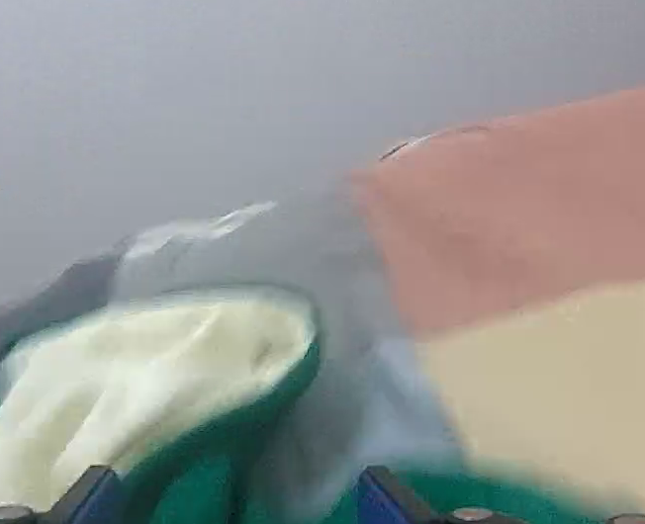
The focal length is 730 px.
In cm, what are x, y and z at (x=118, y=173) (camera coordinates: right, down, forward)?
(-37.7, -16.8, 133.5)

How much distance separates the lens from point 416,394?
0.28m

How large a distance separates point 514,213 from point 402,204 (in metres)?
0.06

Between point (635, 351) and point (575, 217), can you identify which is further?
point (575, 217)

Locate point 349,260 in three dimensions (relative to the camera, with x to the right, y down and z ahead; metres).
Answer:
(0.013, -0.001, 0.349)

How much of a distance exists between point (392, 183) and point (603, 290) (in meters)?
0.12

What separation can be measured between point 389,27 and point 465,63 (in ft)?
0.53

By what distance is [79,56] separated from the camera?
47.88 inches

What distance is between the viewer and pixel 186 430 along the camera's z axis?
223 millimetres

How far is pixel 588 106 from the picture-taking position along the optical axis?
37.4 centimetres

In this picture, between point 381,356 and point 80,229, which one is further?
point 80,229

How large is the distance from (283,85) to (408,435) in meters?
1.10

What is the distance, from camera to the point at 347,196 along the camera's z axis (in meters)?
0.38

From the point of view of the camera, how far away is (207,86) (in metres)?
1.28

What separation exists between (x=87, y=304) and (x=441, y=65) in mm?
1050

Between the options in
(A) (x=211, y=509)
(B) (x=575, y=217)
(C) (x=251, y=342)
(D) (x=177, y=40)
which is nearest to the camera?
(A) (x=211, y=509)

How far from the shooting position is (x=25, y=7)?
115.5cm

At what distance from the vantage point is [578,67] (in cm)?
136.1

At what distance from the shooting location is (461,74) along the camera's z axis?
1339 millimetres

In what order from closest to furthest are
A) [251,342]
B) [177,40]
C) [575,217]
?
[251,342]
[575,217]
[177,40]

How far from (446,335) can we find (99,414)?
0.478ft

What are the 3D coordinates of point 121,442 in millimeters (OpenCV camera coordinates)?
(-60, 54, 213)
